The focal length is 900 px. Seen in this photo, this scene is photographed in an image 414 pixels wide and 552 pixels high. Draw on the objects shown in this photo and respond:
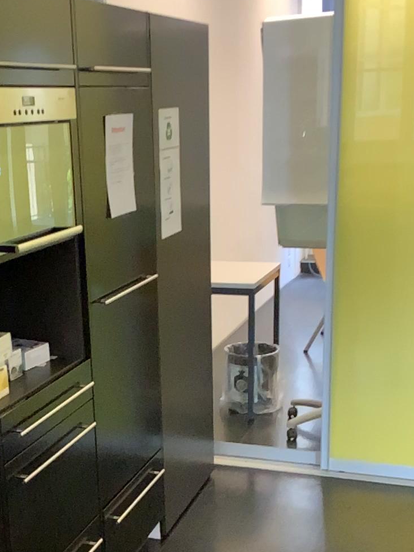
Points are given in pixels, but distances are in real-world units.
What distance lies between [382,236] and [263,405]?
1145mm

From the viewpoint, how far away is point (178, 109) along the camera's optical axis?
324 cm

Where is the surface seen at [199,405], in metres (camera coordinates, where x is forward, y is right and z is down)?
(3.75, -0.03, 0.54)

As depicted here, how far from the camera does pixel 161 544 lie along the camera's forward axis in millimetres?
3266

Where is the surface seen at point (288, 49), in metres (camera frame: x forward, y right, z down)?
(4.17, 0.36, -1.00)

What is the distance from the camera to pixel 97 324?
2.70 m

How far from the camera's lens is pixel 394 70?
363 centimetres

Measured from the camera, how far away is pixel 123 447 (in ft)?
9.71

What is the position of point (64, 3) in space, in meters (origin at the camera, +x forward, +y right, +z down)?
(2.45, -0.38, -0.72)

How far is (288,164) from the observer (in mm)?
4271

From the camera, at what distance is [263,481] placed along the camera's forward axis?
3859 mm

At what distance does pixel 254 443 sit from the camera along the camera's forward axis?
4.29 meters

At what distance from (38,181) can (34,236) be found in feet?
0.47

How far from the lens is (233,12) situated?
176 inches
